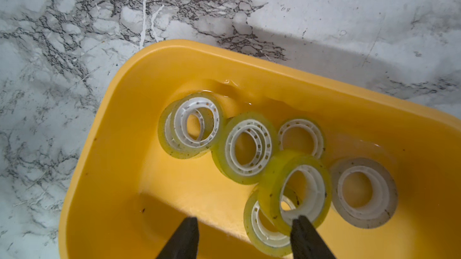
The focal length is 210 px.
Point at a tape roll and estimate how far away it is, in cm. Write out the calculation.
Pixel: (289, 161)
Edge pixels: (261, 179), (329, 207)
Size in the image = sqrt((329 - 261)^2 + (207 - 179)^2) = 74 px
Physical size ≈ 5.6 cm
Depth = focal length * physical size / size in the image = 210 * 5.6 / 74 = 15.9 cm
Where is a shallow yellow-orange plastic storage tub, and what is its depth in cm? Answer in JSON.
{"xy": [445, 255], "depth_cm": 13.4}
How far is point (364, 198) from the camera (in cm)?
17.0
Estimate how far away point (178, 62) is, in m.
0.161
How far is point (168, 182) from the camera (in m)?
0.193
